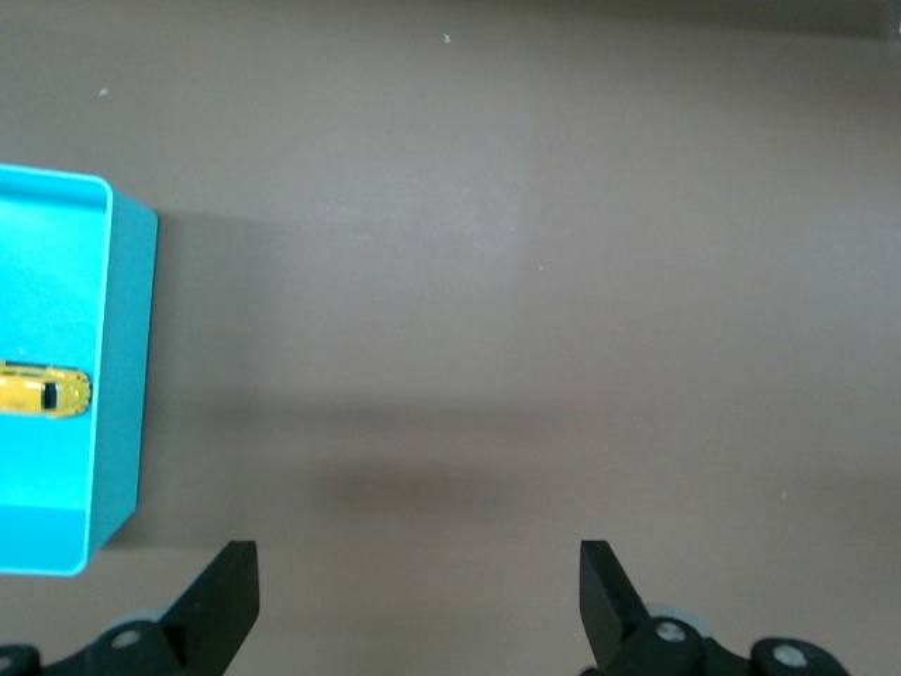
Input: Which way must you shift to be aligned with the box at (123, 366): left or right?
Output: Left
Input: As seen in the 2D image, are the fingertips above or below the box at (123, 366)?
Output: Below
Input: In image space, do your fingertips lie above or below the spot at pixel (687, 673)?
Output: Above
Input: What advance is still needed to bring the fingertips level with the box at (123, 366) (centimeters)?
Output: 30.7 centimeters
